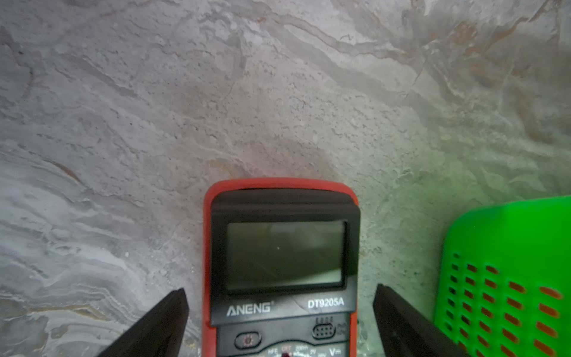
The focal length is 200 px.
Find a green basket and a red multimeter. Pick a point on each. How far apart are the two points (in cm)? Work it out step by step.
Green basket: at (510, 235), depth: about 10.5 cm
Red multimeter: at (282, 257), depth: about 10.3 cm
Difference across the image: about 12.0 cm
Depth difference = 10.5 - 10.3 = 0.2 cm
Total distance = sqrt(difference across the image^2 + depth difference^2) = sqrt(12.0^2 + 0.2^2) = 12.0 cm
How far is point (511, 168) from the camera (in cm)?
16.1
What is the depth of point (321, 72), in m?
0.14
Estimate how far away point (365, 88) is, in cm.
14.5
